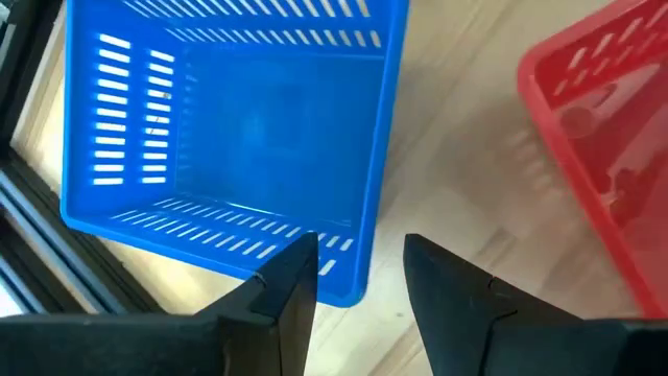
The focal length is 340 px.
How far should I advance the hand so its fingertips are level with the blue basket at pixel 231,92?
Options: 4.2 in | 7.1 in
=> 4.2 in
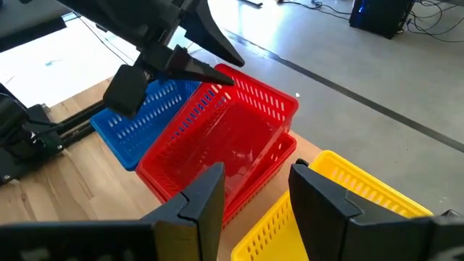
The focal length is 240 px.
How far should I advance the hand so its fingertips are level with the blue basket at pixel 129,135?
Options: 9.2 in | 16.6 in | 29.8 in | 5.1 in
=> 9.2 in
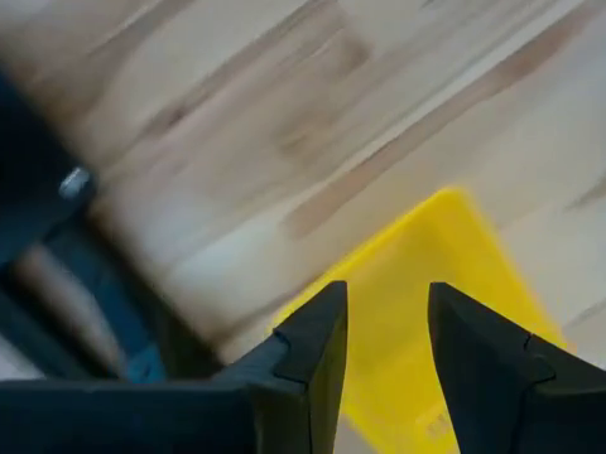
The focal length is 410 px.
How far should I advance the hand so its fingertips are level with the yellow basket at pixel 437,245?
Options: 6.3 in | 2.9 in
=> 6.3 in
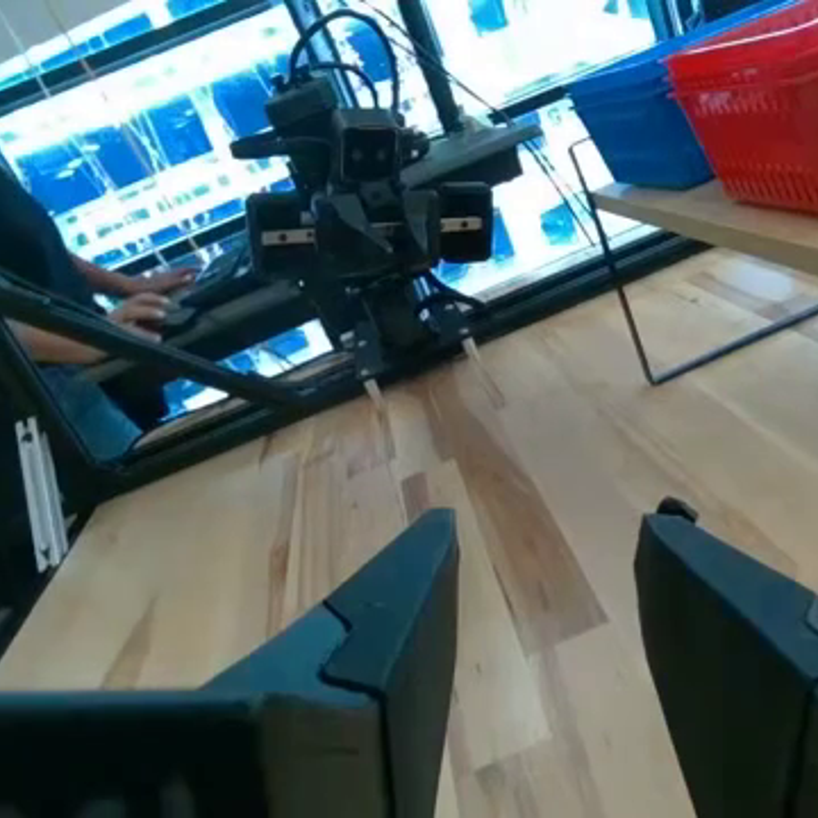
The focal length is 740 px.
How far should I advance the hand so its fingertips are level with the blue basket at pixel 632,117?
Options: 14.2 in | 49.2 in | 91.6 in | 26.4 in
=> 14.2 in
